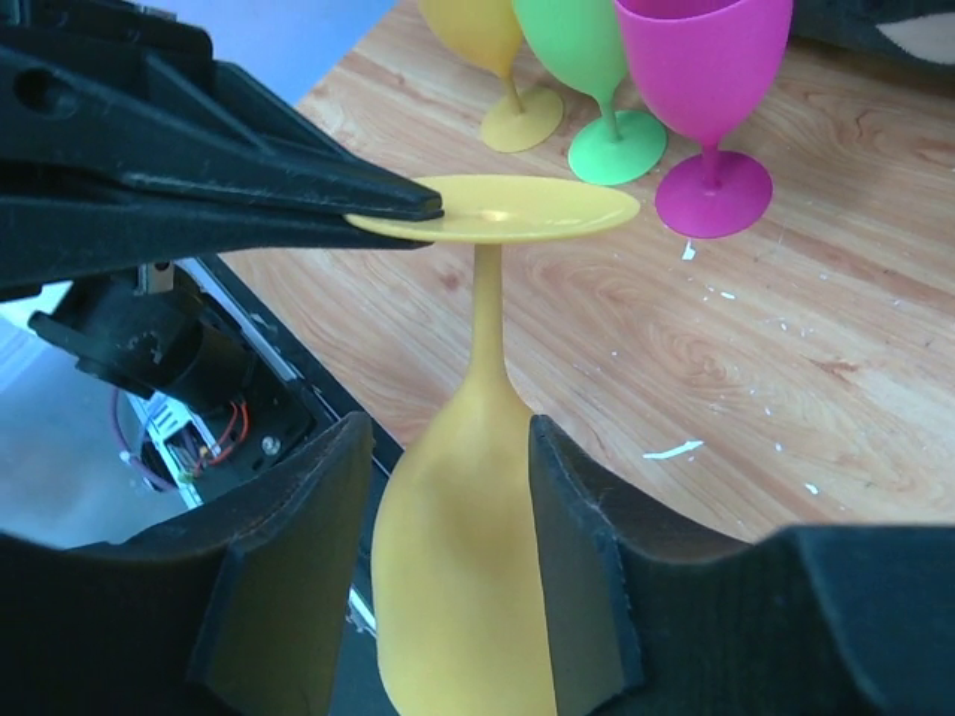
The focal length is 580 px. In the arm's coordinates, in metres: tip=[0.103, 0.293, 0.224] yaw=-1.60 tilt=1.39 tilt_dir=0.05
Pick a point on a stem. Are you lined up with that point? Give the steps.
Stem: at (488, 364)
Spot straight below the gripper: (469, 448)
Gap right in the image ≈ 0.008 m
Gap up in the image ≈ 0.021 m
Image right, in the arm's axes = (cos(yaw), sin(yaw)) = (cos(-1.60), sin(-1.60)) = (-0.029, -1.000)
Image up, in the arm's axes = (-sin(yaw), cos(yaw)) = (1.000, -0.029)
Move = gap right · image right + gap up · image up = 0.008 · (-0.029, -1.000) + 0.021 · (1.000, -0.029) = (0.021, -0.009) m
New position = tip + move = (0.103, 0.293) + (0.021, -0.009) = (0.124, 0.284) m
Length of the move = √(0.021² + (-0.009)²) = 0.023 m
Lined up (within 0.02 m)? 0.023 ≥ 0.02, so no
